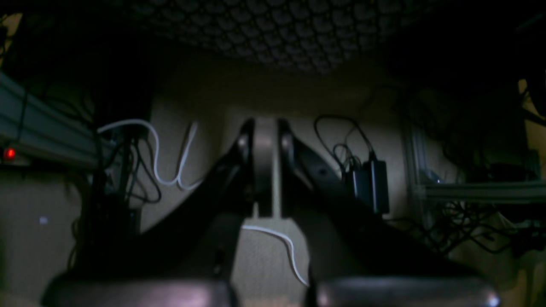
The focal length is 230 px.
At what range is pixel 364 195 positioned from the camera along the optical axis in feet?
2.730

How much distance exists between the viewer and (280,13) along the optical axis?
1.077 ft

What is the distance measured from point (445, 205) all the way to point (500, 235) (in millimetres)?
349

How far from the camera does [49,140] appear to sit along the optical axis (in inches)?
12.57

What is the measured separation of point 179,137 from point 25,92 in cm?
45.3

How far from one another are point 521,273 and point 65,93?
184.6cm

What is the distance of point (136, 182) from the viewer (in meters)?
0.658

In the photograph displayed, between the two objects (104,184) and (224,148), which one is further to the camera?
(224,148)

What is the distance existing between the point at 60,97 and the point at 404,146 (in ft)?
3.876

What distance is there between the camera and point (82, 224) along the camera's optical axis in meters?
0.609

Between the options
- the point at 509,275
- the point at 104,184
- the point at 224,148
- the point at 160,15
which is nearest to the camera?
the point at 160,15

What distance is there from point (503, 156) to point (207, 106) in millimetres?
1412

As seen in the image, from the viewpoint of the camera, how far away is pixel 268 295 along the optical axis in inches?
28.51

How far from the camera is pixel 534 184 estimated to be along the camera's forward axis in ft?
1.950

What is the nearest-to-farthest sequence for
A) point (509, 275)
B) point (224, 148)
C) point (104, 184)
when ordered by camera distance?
point (104, 184)
point (224, 148)
point (509, 275)

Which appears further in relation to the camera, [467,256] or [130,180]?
[467,256]

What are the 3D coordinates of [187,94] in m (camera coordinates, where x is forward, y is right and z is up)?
(0.754, -0.279, 0.192)

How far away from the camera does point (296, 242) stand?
0.776 metres

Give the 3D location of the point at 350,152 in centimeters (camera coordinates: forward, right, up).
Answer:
(90.3, 29.7, 0.6)

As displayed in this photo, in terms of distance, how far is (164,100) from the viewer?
727mm

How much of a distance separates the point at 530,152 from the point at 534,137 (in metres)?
0.112

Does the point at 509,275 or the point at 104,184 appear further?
the point at 509,275

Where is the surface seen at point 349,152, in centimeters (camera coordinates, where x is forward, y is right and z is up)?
(90.1, 29.1, 0.4)
